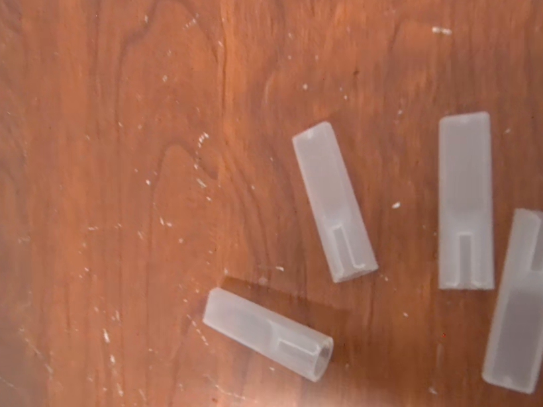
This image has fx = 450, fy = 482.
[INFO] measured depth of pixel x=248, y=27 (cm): 14
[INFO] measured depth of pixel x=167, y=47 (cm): 16
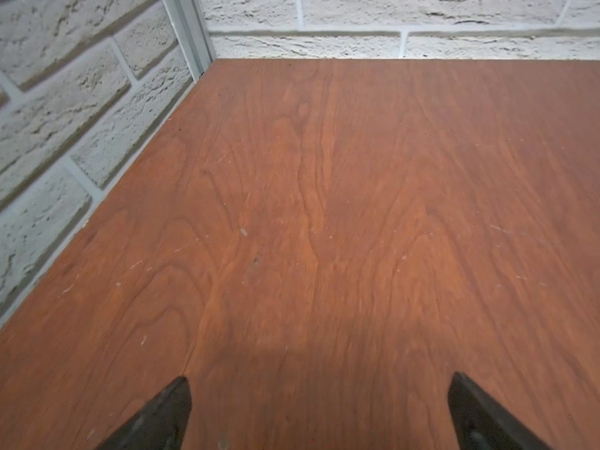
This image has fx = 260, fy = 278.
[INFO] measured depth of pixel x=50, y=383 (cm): 16
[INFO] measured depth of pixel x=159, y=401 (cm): 8
